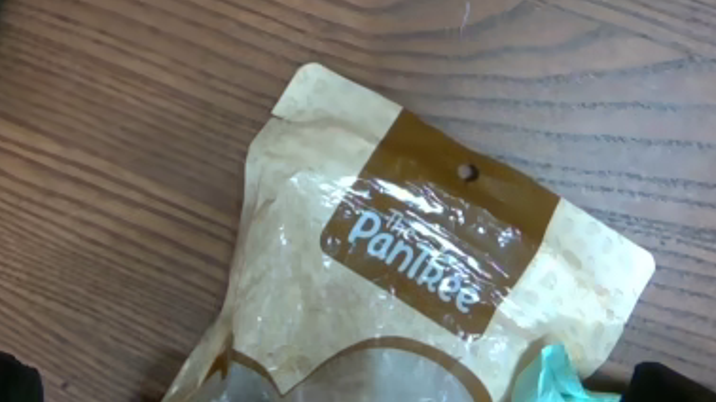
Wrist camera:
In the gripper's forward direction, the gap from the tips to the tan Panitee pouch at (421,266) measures 114 mm.
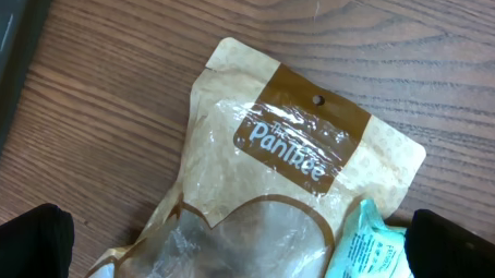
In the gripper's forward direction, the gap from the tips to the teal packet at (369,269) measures 70 mm.
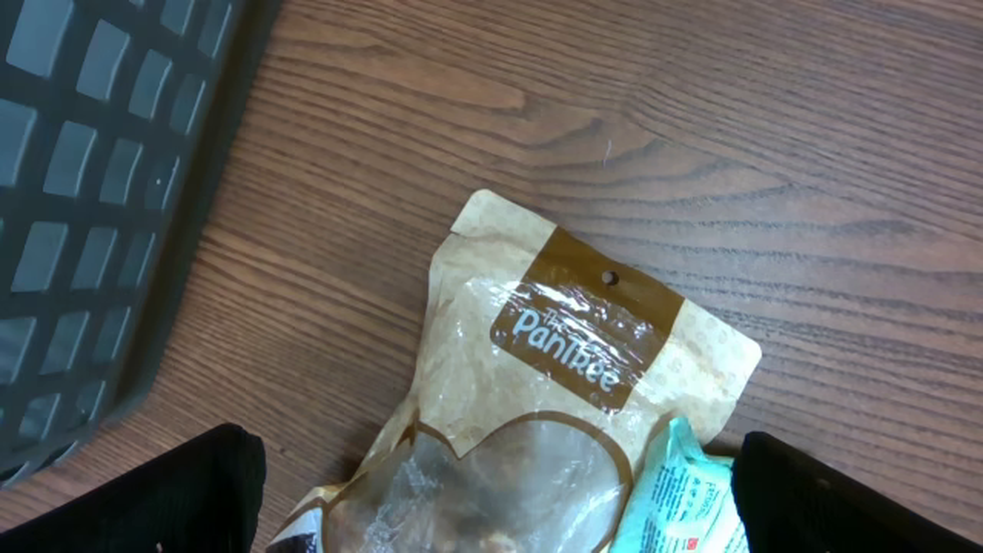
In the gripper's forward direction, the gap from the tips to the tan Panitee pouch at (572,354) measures 114 mm.
